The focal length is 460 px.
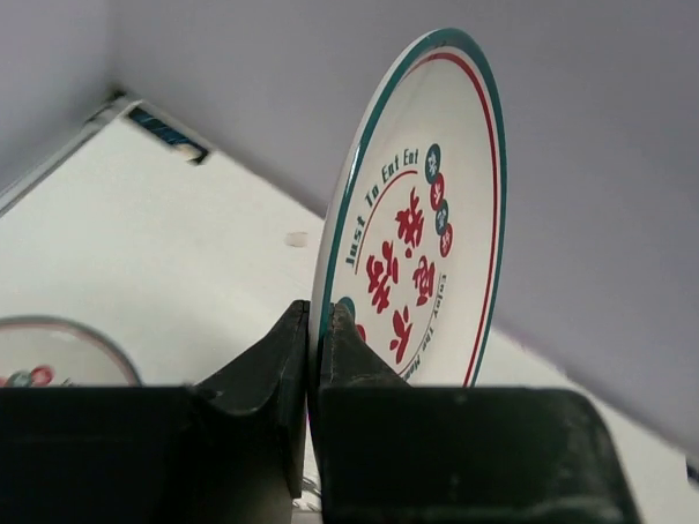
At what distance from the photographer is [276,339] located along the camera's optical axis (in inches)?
4.14

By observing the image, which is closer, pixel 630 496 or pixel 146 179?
pixel 630 496

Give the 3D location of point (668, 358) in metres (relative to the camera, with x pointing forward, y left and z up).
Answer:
(0.606, -0.422, -0.128)

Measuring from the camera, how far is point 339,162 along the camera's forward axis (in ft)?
1.826

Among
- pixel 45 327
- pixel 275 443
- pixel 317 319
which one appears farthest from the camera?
pixel 45 327

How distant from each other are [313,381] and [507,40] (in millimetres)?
384

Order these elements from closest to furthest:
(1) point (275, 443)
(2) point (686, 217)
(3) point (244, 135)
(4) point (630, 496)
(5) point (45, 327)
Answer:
(4) point (630, 496), (1) point (275, 443), (5) point (45, 327), (2) point (686, 217), (3) point (244, 135)

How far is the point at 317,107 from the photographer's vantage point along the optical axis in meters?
0.510

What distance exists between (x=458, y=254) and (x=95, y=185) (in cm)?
43.8

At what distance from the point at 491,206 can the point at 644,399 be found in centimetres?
62.0

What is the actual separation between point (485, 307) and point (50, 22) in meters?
0.472

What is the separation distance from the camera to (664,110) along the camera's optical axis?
39.1 cm

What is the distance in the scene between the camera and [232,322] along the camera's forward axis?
0.499 metres

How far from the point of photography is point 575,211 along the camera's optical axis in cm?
49.4

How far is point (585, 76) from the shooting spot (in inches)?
15.45

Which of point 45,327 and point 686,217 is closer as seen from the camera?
point 45,327

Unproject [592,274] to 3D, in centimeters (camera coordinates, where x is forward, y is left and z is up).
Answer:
(54.9, -29.1, -1.5)

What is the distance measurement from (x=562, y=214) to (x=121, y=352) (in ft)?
1.554

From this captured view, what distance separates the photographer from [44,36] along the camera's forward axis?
42.3 centimetres

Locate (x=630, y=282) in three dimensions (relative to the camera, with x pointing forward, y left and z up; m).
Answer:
(0.537, -0.330, -0.024)

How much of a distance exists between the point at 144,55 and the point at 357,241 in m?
0.519

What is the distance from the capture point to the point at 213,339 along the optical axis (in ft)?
1.578

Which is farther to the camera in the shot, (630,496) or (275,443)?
(275,443)
